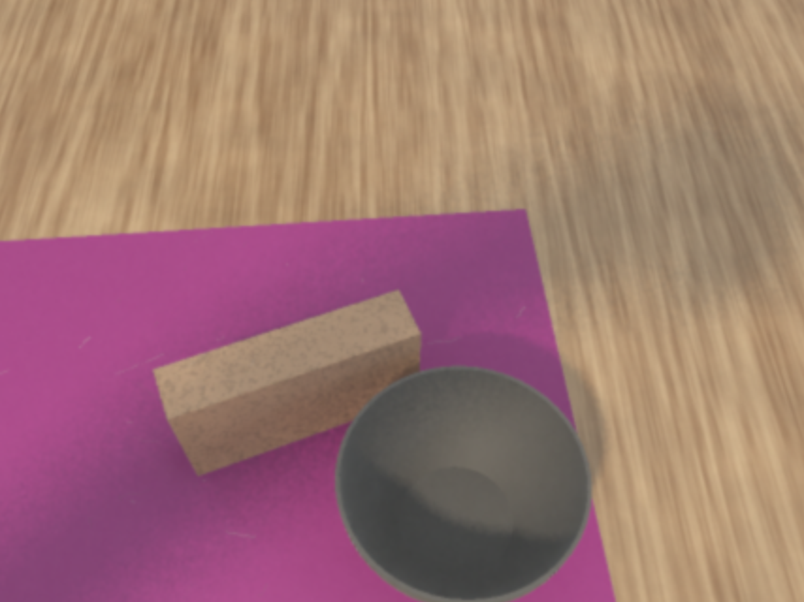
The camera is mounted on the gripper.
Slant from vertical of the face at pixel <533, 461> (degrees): 32
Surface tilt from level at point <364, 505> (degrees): 60
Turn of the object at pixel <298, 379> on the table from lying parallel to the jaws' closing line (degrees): 23
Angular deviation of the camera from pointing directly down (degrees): 36
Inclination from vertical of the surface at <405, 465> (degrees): 40
